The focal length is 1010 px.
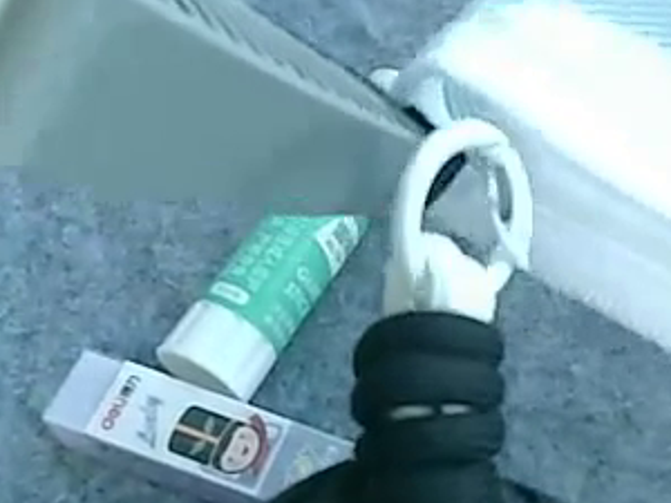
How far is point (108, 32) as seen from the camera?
0.330 ft

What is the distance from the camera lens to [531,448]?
7.78 inches

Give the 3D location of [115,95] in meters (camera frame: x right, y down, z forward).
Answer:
(-0.021, -0.015, 0.105)

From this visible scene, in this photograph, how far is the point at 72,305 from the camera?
0.219 m

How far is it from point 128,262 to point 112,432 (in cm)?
4.7

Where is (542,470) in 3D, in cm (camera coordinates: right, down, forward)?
(4.1, 4.4, 19.5)

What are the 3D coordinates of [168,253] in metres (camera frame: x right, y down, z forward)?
(-0.035, 0.001, 0.225)

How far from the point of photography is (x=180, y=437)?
18.8 cm

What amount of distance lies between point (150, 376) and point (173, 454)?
17mm

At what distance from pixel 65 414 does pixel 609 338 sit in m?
0.108

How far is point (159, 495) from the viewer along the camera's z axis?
19.7 centimetres

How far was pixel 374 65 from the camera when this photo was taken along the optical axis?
251 mm

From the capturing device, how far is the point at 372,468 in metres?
0.117

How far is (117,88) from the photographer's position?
0.343 feet

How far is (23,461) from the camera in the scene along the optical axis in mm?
202

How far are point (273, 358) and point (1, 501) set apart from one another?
56mm
